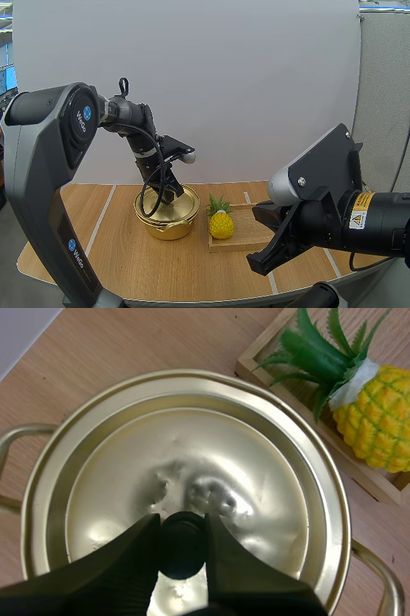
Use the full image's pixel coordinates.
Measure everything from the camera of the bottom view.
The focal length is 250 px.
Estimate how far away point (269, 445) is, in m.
0.140
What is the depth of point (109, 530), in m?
0.143
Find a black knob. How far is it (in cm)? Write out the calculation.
Pixel: (184, 551)
Edges: (182, 512), (182, 579)
Size in the image = 579 - 512 = 67 px
Actual size: about 3.1 cm
Depth = focal length * actual size / size in the image = 250 * 3.1 / 67 = 11.6 cm
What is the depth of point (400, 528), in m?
0.204
